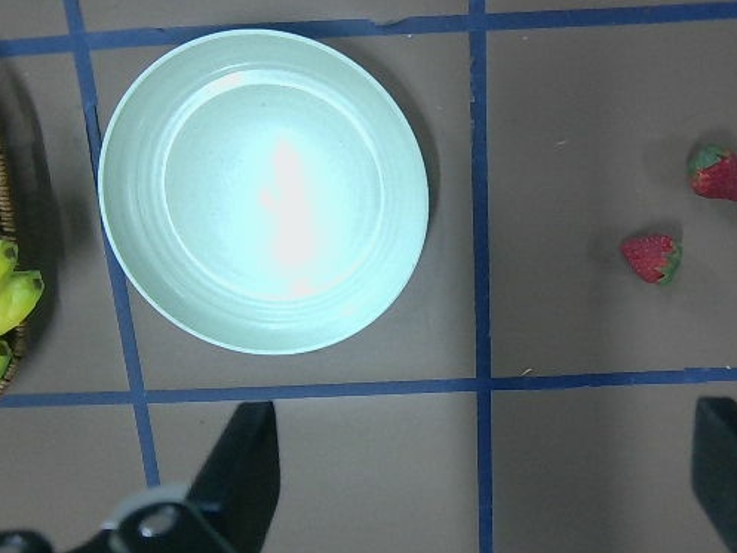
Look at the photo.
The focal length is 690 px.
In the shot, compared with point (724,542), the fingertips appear higher.
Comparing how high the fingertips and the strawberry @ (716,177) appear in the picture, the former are lower.
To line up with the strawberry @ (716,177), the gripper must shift right.
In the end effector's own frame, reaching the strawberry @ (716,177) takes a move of 149 mm to the right, 26 mm up and 263 mm forward.
